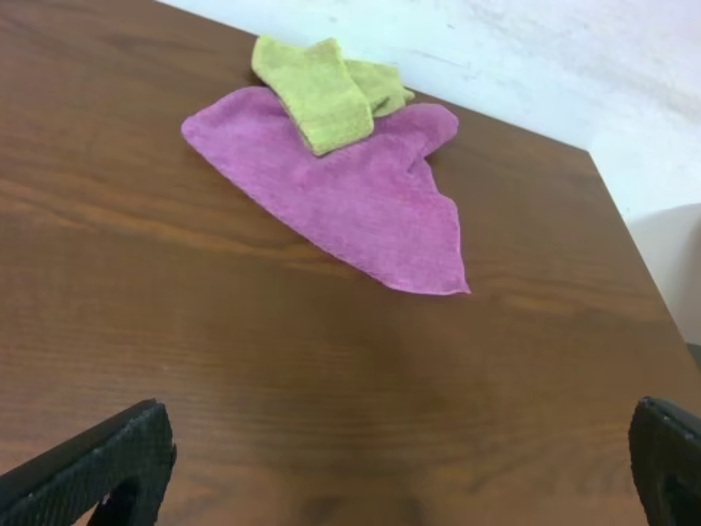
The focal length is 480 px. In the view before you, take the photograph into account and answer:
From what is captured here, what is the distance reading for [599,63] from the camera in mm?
630

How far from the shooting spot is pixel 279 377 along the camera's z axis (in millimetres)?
350

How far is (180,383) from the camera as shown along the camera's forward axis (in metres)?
0.325

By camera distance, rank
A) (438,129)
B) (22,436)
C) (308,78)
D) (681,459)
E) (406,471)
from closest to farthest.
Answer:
(681,459), (22,436), (406,471), (308,78), (438,129)

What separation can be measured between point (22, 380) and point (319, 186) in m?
0.276

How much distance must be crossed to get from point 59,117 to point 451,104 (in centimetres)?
48.7

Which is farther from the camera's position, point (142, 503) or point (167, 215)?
point (167, 215)

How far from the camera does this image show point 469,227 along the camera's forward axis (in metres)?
0.528

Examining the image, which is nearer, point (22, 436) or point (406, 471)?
point (22, 436)

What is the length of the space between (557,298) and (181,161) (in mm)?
409

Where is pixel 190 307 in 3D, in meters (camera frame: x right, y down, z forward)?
(-0.116, 0.033, 0.359)

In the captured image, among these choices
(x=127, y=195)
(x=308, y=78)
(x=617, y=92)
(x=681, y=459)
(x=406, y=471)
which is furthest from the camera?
(x=617, y=92)

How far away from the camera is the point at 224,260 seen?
392mm

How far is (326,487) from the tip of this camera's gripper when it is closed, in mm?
250

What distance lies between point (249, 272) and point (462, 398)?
205mm

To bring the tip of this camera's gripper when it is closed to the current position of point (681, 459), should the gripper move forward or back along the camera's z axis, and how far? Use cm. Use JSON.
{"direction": "back", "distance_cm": 2.4}

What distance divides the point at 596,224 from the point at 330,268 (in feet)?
1.383

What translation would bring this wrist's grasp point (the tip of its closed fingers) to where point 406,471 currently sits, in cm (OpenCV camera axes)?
(3.3, 11.6, 24.5)

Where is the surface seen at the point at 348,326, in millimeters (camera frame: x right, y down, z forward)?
(-1, 53, 395)

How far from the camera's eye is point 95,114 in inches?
17.12

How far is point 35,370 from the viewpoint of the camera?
0.988 ft

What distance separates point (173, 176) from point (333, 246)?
5.95 inches

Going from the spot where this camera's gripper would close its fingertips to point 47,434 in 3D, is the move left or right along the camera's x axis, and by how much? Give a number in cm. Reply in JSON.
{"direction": "left", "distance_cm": 18.0}

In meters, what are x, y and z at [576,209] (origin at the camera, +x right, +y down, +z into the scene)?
(0.317, -0.075, 0.638)

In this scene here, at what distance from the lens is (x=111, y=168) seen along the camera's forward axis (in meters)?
0.407

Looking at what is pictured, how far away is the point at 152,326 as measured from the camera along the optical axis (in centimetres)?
34.1

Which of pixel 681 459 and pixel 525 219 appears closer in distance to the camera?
pixel 681 459
